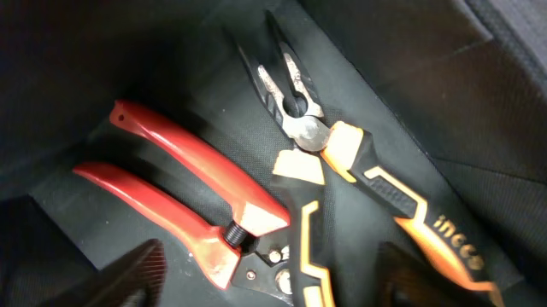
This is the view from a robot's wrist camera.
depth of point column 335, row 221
Around 13.8 cm.

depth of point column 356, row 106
Around 12.9 cm.

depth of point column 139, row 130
Around 12.8 cm.

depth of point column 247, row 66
Around 12.7 cm.

